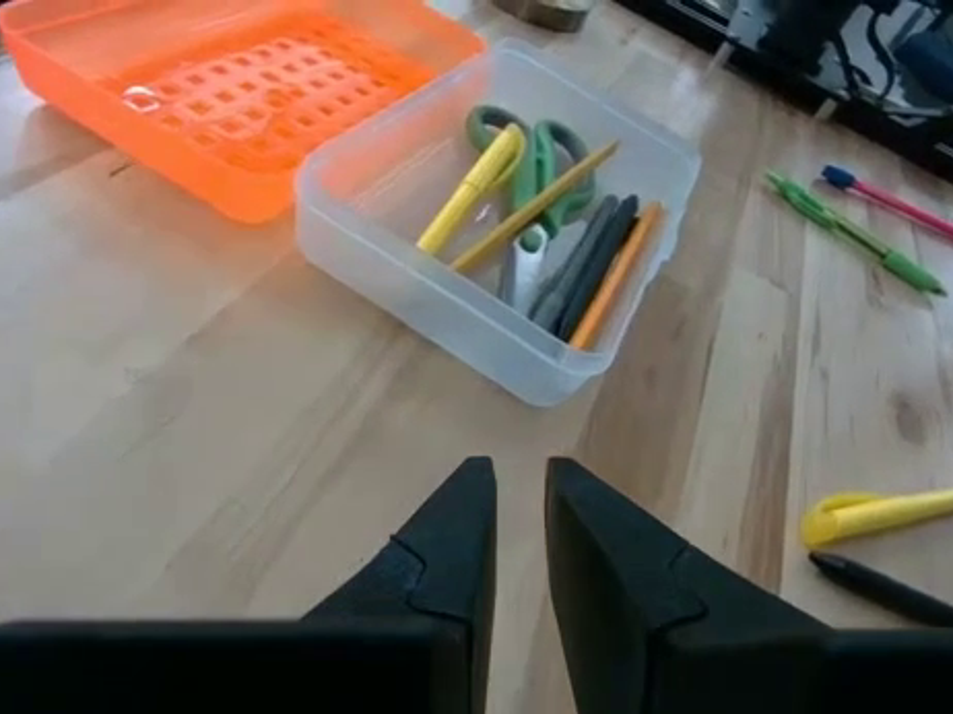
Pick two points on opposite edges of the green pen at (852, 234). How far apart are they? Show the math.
True size ≈ 13.8 cm
Opposite edges: (768, 178), (941, 294)
Size in the image = sqrt((941 - 768)^2 + (294 - 178)^2) = 208 px
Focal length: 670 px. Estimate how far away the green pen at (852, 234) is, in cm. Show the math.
Distance = focal length * true size / size in the image = 670 * 13.8 / 208 = 44.5 cm
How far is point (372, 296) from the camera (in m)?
0.257
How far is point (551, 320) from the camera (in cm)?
28.0
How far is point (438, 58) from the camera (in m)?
0.398
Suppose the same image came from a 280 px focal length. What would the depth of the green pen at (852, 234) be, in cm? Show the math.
Distance = focal length * true size / size in the image = 280 * 13.8 / 208 = 18.6 cm
